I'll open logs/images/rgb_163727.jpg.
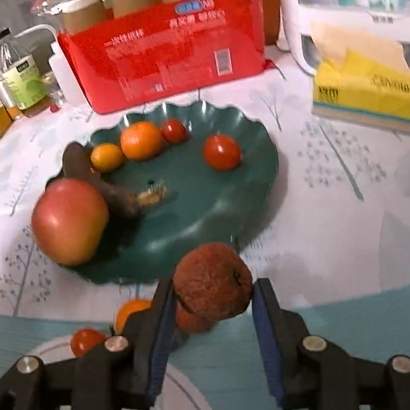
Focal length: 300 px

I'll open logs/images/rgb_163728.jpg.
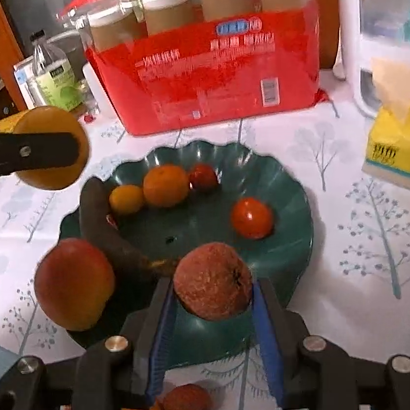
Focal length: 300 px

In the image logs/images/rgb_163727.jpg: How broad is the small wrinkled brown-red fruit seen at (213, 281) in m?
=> 0.03m
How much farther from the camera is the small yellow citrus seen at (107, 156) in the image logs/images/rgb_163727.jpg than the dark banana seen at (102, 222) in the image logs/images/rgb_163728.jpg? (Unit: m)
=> 0.05m
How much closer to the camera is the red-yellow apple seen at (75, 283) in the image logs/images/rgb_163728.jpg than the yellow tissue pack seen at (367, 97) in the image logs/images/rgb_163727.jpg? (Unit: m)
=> 0.10m
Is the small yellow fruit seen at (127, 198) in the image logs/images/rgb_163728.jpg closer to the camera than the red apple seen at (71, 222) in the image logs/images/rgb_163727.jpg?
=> no
